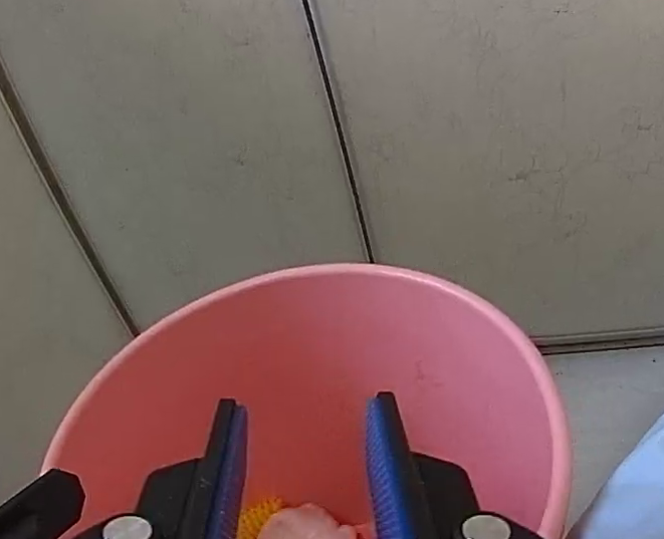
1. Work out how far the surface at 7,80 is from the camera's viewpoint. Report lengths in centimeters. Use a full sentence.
Looking through the camera, the surface at 7,80 is about 63.5 cm away.
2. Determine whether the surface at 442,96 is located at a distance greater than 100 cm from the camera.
No.
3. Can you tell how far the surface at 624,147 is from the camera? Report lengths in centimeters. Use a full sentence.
The surface at 624,147 is at a depth of 58.0 cm.
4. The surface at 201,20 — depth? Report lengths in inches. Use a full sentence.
The surface at 201,20 lies at roughly 22.3 in from the camera.
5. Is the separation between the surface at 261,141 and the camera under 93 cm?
Yes.
